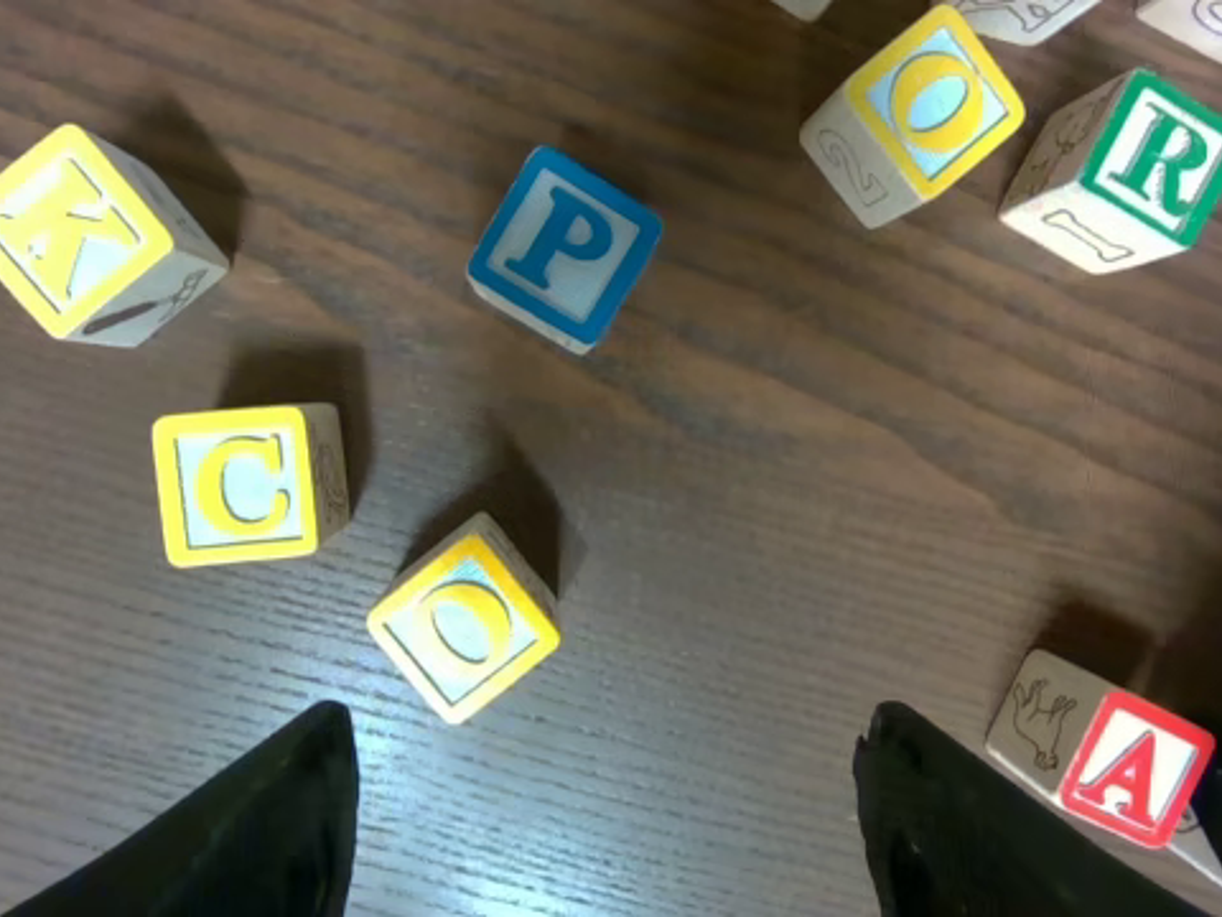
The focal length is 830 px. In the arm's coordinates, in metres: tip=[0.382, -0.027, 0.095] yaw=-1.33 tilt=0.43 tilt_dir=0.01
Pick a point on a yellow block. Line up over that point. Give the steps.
Yellow block: pixel (462, 627)
Spot straight below the gripper: (557, 597)
Error right in the image: about -0.019 m
Error up in the image: about -0.003 m
Image right, in the arm's axes = (cos(yaw), sin(yaw)) = (cos(-1.33), sin(-1.33)) = (0.238, -0.971)
Image up, in the arm's axes = (-sin(yaw), cos(yaw)) = (0.971, 0.238)
Move = error right * image right + error up * image up = -0.019 * (0.238, -0.971) + (-0.003) * (0.971, 0.238) = (-0.007, 0.018) m
Goal = tip + move = (0.382, -0.027) + (-0.007, 0.018) = (0.375, -0.009) m
Distance to move = sqrt((-0.007)^2 + 0.018^2) = 0.019 m
Lined up to begin with (within 0.02 m)? 0.019 < 0.02, so yes
